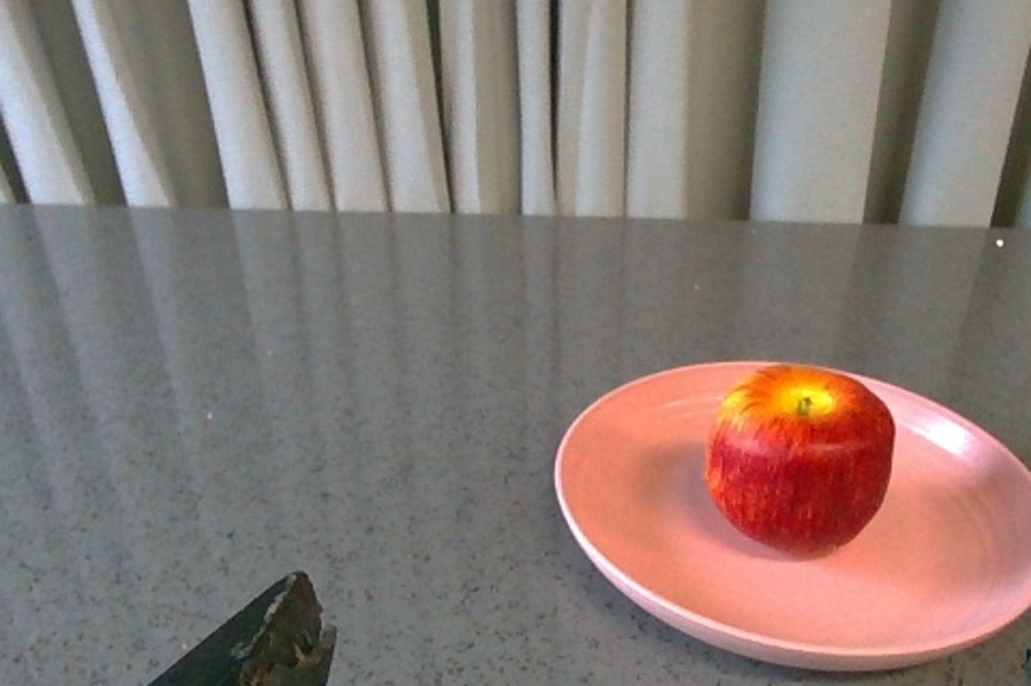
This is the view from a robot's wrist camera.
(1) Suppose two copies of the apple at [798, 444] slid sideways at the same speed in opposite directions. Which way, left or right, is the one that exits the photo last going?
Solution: left
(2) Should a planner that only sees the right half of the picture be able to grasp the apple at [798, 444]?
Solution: yes
